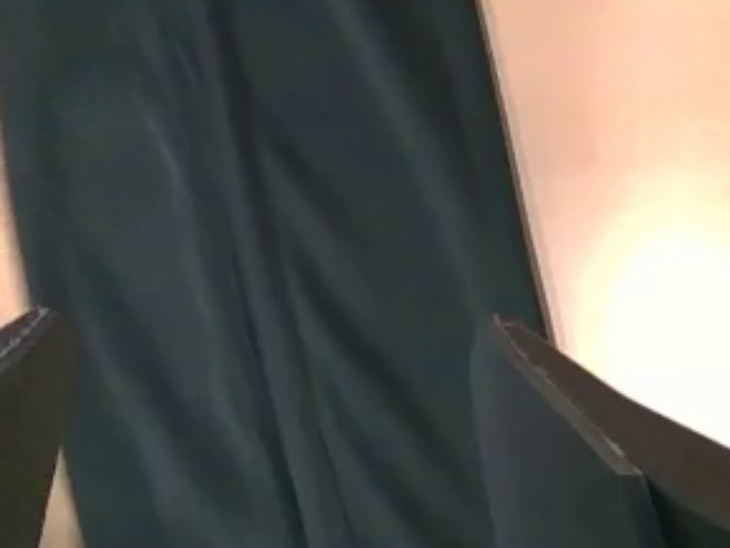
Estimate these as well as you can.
The camera's distance to point (460, 524) comes out to 35.5cm.
The nearer to the camera, of point (152, 46) and point (41, 521), is point (41, 521).
From the viewpoint of this photo, point (450, 59) is 32.3cm away.
Point (546, 11) lies at a distance from point (286, 147) of about 10.1cm.
The camera is separated from point (546, 11) by 31.1cm.
Point (145, 23) and point (460, 524) sit about 21.6cm from each other.
The straight-line distance between point (152, 46) and point (450, 59) is 11.7cm.
From the viewpoint of this photo, point (145, 23) is 36.5cm away.
